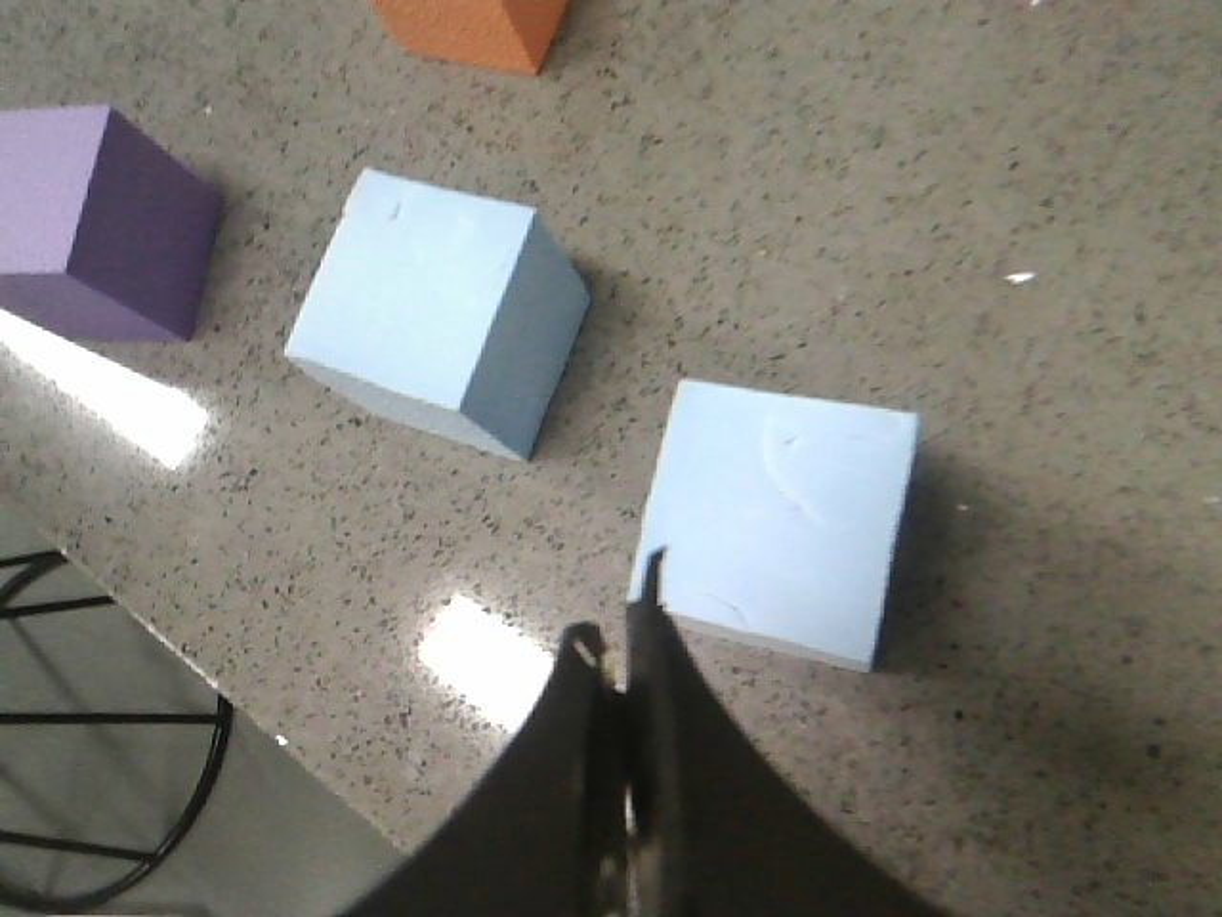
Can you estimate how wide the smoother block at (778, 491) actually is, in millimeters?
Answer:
58
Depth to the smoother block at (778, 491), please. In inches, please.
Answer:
8.8
